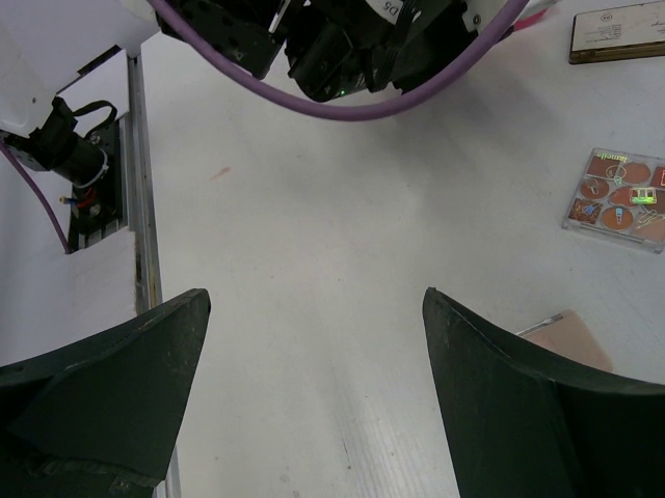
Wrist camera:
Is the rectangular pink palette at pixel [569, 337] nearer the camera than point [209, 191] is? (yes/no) yes
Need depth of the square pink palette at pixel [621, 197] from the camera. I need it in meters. 0.302m
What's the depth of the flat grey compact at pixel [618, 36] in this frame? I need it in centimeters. 34.9cm
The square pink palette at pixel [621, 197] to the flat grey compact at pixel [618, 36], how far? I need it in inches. 6.2in
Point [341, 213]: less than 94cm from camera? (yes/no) yes
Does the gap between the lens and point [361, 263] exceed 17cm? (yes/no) yes
